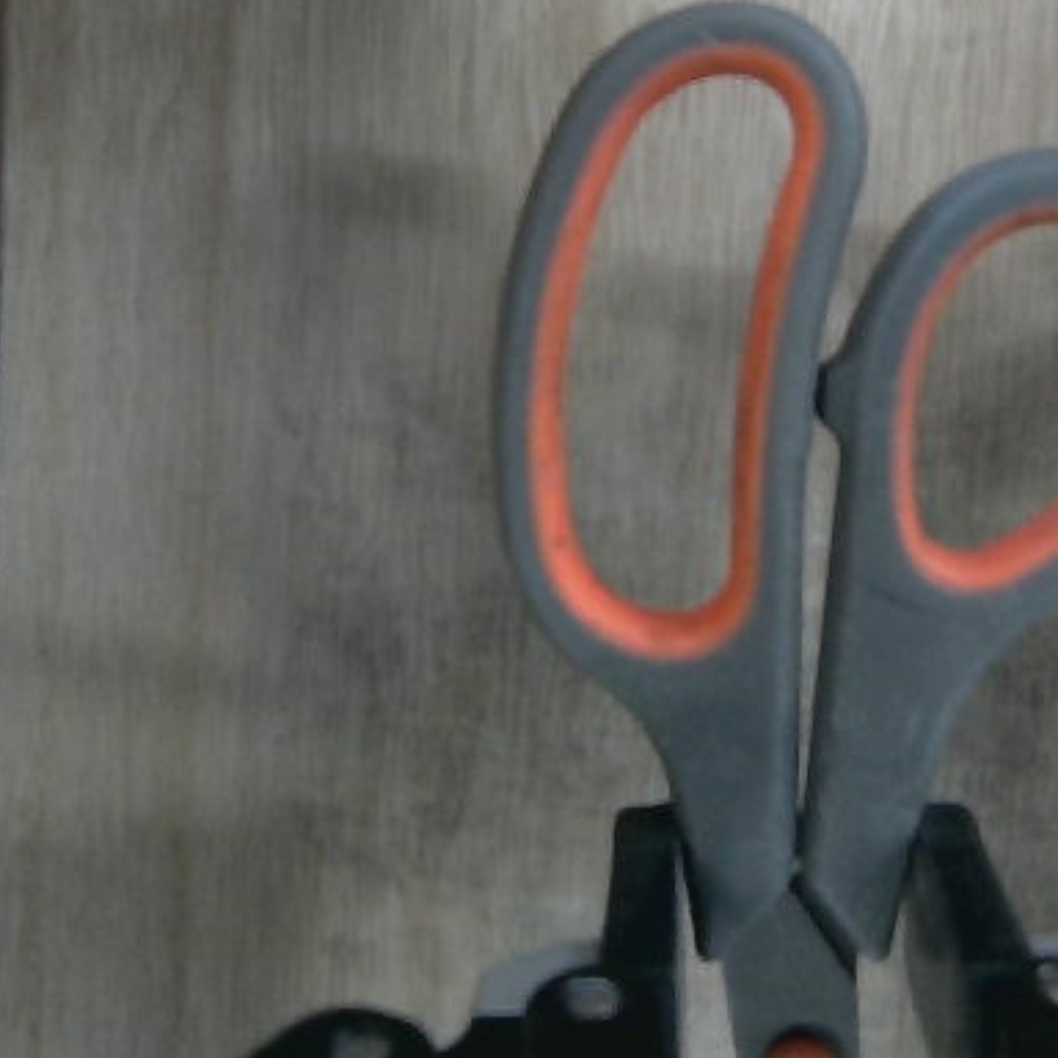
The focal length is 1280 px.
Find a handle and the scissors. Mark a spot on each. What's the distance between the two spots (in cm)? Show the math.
Handle: at (706, 673), depth ~ 14.5 cm
Scissors: at (797, 880), depth ~ 15.0 cm
Difference in the image plane ~ 2.7 cm
Depth difference = 15.0 - 14.5 = 0.5 cm
Straight-line distance = sqrt(difference in the image plane**2 + depth difference**2) = sqrt(2.7**2 + 0.5**2) = 2.7 cm
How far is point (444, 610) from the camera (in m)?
0.189
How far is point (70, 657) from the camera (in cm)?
18.9
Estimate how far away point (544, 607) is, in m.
0.148
